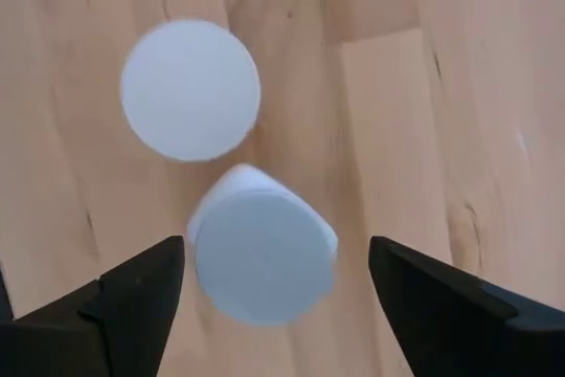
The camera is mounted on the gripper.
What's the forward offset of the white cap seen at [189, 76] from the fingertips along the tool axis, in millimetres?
16mm
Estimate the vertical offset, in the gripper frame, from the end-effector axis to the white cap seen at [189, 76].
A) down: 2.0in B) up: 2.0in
B) up: 2.0in
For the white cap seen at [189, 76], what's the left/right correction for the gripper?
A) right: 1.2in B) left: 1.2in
B) left: 1.2in
